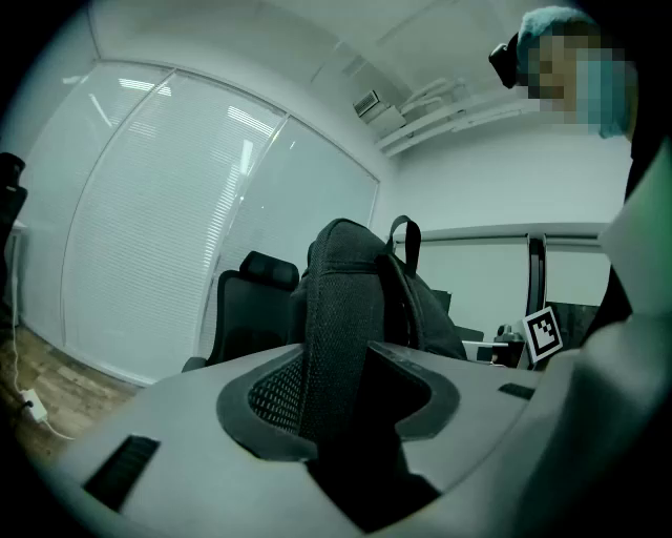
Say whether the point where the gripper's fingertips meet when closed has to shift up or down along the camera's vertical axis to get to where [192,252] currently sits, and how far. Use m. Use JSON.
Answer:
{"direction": "up", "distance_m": 0.150}

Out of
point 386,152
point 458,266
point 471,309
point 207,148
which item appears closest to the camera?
point 207,148

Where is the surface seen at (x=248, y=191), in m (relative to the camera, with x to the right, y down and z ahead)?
(-0.617, -0.539, 0.974)

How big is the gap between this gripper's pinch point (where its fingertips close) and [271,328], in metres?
0.929

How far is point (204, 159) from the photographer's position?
0.762m

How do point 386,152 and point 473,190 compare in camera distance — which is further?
point 386,152

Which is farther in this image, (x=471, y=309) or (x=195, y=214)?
(x=471, y=309)

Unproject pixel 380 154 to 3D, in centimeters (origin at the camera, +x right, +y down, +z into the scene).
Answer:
(57.4, -145.5, 174.7)

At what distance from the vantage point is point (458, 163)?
4.257ft

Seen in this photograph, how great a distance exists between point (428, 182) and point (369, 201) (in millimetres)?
760

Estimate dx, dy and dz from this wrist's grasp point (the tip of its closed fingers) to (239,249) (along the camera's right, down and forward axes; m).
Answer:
(-0.658, -0.179, 0.867)

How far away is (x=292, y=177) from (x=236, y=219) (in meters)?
0.554

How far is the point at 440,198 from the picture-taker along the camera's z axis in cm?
140.0

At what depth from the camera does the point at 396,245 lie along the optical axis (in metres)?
1.846

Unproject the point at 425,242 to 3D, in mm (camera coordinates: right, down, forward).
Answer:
(944, -272, 1526)

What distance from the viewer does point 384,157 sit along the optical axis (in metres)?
1.794

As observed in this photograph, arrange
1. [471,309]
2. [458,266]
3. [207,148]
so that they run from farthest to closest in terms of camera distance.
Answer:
[458,266], [471,309], [207,148]

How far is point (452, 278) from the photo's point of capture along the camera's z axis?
4.025ft

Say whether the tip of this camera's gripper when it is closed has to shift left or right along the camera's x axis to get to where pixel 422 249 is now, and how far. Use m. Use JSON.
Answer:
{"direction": "right", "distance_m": 0.900}

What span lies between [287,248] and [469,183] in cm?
181.6

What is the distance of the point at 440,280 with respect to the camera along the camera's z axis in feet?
4.282

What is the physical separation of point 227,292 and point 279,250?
19.38 inches

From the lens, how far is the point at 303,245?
1250mm

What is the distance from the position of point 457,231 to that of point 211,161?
6.686ft

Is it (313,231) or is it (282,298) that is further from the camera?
(313,231)

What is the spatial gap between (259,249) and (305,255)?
0.355m

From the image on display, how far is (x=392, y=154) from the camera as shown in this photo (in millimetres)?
1771
